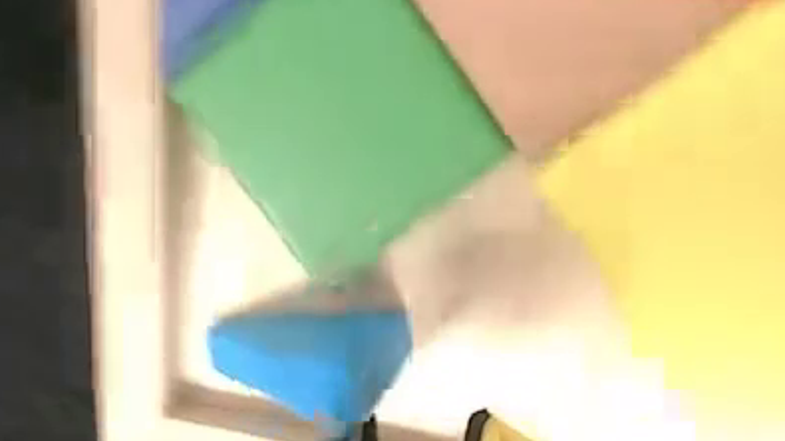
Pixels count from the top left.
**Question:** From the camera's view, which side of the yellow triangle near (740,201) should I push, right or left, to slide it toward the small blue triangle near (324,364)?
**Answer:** Right

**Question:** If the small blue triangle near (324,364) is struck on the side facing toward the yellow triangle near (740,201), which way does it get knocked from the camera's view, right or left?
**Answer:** Left

